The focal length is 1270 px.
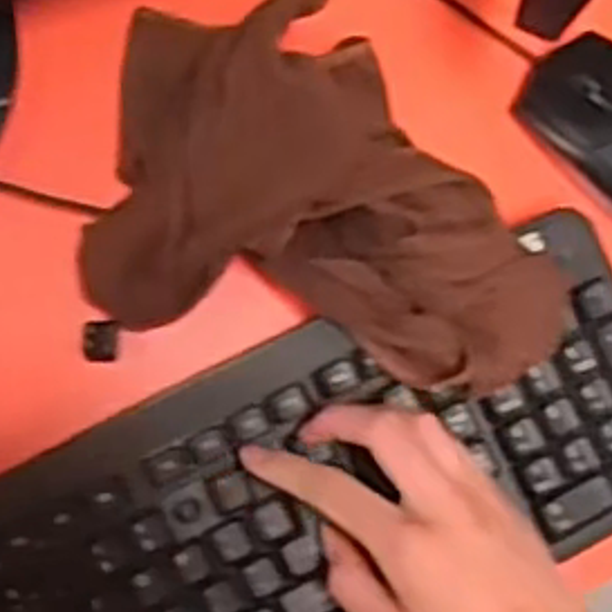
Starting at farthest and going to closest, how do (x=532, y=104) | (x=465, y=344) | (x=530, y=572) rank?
1. (x=532, y=104)
2. (x=465, y=344)
3. (x=530, y=572)

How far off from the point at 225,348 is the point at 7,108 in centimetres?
14.1

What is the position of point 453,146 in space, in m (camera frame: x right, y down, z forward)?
(0.069, -0.074, 0.601)

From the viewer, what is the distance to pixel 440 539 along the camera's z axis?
474 millimetres

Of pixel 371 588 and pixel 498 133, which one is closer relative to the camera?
pixel 371 588

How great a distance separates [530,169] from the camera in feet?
1.97

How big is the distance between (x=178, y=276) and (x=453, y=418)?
0.13m

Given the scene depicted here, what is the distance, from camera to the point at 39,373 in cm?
54.4

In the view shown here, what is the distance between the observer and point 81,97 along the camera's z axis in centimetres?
56.3

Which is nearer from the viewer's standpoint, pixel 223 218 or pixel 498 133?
pixel 223 218

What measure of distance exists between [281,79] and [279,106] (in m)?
0.01

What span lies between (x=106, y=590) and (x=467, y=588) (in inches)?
5.76

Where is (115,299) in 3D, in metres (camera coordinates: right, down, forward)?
(-0.080, -0.003, 0.529)

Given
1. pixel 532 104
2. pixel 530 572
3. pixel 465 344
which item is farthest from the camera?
pixel 532 104

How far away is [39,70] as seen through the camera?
0.56 metres

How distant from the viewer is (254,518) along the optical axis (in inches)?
20.69

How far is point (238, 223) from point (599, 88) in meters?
0.19

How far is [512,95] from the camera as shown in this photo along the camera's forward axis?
0.60 m

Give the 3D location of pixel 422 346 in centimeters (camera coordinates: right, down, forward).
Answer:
(4.9, 1.7, 53.3)

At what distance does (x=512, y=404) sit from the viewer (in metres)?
0.55

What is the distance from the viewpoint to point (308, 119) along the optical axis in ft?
1.58

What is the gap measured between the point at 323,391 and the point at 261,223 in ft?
0.26

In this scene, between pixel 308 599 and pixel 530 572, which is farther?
pixel 308 599
